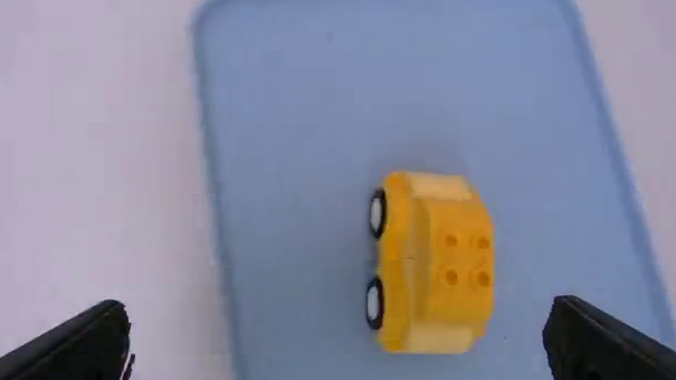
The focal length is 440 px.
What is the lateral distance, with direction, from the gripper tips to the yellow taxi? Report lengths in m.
Just about 0.052 m right.
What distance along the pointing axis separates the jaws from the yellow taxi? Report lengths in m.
It's 0.090 m.
